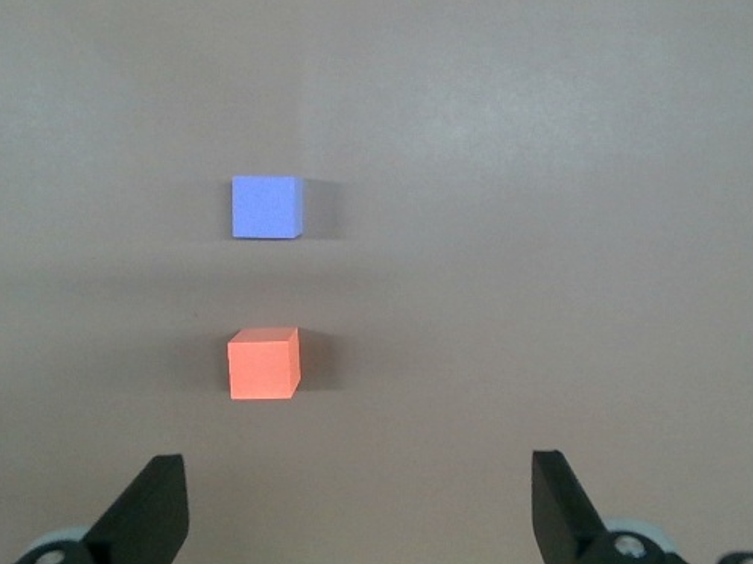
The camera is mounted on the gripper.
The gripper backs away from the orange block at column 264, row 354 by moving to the right.
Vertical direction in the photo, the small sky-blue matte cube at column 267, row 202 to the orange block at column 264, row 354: down.
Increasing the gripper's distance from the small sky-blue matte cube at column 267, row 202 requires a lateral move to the right.
